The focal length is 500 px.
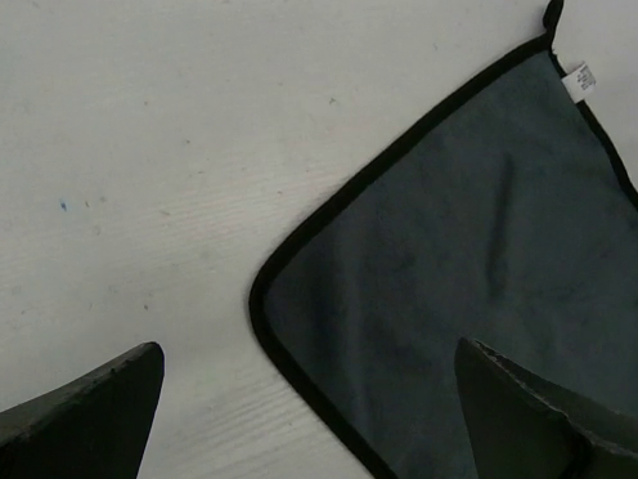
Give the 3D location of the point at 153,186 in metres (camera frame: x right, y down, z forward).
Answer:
(-0.086, -0.027, 0.264)

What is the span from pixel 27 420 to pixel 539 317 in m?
0.326

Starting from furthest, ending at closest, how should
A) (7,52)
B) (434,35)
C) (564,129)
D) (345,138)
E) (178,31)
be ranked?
(564,129) → (434,35) → (345,138) → (178,31) → (7,52)

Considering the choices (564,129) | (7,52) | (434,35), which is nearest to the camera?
(7,52)

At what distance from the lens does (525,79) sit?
0.354 metres

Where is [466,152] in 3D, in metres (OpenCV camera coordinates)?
(0.098, -0.057, 0.332)

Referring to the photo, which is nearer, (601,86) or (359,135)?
(359,135)

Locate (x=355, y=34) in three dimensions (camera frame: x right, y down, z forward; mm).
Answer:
(23, -126, 313)

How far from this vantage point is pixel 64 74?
0.256 m

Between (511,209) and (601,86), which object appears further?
(601,86)

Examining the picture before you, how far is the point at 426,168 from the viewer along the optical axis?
32.1cm

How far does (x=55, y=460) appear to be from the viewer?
0.292 feet

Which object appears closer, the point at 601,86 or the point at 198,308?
the point at 198,308

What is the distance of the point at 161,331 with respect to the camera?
0.258m

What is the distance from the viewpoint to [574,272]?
0.354 metres

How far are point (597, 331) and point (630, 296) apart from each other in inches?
1.69

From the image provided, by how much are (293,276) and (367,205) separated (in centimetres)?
6.3

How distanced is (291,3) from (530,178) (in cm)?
19.6

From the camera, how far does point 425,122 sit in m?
0.323

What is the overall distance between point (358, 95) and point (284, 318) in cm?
14.2

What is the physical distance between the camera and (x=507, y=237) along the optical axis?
33.7 centimetres

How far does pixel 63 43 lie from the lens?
0.257 meters

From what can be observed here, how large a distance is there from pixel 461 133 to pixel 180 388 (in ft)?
0.766
